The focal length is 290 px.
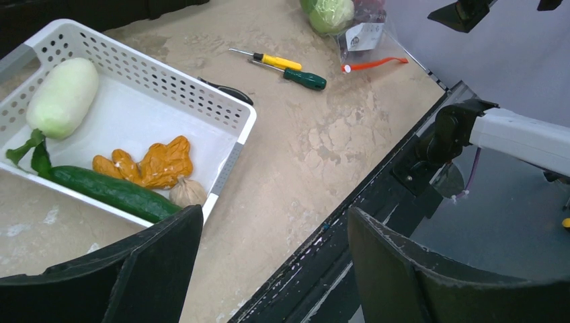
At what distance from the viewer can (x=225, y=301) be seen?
38.3cm

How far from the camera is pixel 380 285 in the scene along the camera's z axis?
9.5cm

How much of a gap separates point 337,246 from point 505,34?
599mm

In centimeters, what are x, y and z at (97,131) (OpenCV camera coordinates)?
(-27.7, -4.5, 41.7)

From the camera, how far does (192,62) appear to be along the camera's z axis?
0.524 meters

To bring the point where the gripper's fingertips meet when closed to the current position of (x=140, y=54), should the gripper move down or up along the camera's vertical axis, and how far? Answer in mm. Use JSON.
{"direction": "up", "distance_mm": 175}

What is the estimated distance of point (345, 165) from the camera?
1.755 ft

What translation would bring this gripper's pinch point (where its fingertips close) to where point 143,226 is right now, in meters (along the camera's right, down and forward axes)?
(-0.154, 0.046, 0.171)

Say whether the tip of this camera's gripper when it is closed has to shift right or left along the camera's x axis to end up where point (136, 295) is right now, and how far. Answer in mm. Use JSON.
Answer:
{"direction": "left", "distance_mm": 36}

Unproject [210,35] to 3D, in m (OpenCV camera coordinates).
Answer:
(-0.154, -0.248, 0.563)

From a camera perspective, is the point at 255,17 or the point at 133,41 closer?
the point at 133,41

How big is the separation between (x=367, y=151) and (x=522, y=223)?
0.371 m

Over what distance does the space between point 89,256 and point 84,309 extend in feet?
0.079

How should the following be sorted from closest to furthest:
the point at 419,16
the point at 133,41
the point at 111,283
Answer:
the point at 111,283
the point at 133,41
the point at 419,16

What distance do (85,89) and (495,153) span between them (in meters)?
0.810

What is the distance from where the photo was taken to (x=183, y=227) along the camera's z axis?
119 millimetres

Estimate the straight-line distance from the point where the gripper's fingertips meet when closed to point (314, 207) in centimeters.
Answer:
34.0

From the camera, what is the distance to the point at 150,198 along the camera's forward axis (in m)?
0.355

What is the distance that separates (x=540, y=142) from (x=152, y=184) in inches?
21.06

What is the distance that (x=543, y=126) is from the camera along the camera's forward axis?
0.402 meters

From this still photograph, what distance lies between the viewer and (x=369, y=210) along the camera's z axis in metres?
0.505

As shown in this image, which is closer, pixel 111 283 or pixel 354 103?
pixel 111 283

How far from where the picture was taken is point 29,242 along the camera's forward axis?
345 mm

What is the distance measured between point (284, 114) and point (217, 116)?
13.2cm

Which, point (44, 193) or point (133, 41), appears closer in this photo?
point (44, 193)

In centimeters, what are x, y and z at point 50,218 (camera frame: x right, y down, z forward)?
(-30.0, 7.0, 36.0)

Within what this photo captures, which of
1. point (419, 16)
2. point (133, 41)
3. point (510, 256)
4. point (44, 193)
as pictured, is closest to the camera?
point (44, 193)
